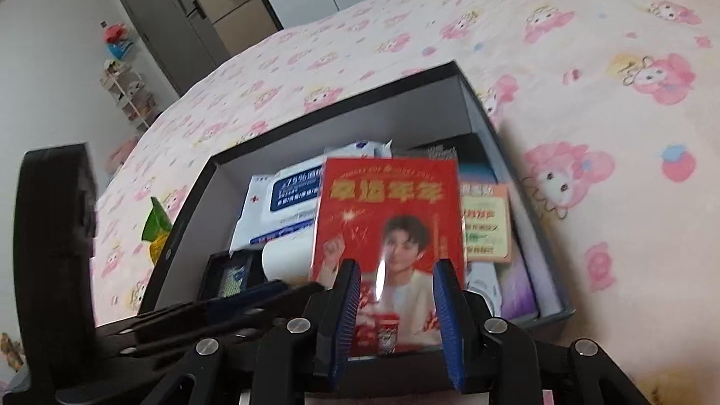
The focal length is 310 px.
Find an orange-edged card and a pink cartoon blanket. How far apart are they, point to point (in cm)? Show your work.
Orange-edged card: at (390, 216), depth ≈ 18.9 cm
Pink cartoon blanket: at (643, 103), depth ≈ 19.1 cm
Difference in the image plane ≈ 23.1 cm
Depth difference = 19.1 − 18.9 = 0.2 cm
Distance = √(difference in the image plane² + depth difference²) = √(23.1² + 0.2²) = 23.1 cm
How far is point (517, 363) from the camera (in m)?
0.062
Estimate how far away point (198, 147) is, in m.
0.594
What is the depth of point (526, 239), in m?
0.158
